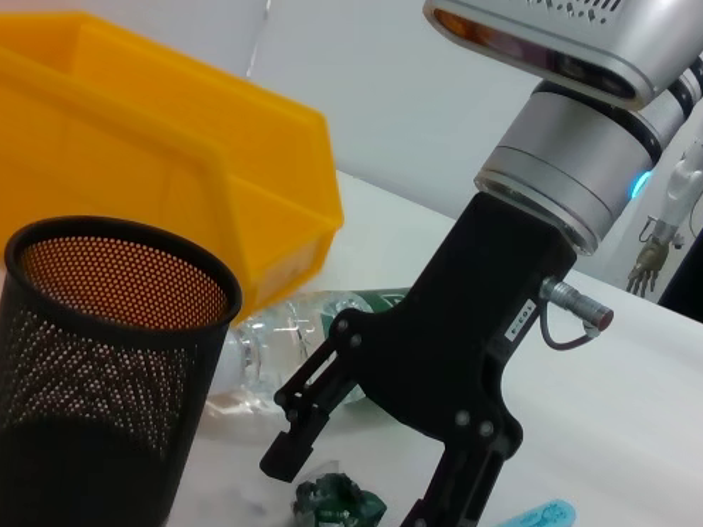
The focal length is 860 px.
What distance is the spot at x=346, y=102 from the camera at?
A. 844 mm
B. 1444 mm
A
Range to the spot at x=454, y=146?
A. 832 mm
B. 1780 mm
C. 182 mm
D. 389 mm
A
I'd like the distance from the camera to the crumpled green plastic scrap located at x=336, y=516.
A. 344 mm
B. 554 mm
A
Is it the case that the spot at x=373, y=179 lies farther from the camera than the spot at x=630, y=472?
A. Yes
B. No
A
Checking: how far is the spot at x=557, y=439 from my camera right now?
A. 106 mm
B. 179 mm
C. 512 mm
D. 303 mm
C
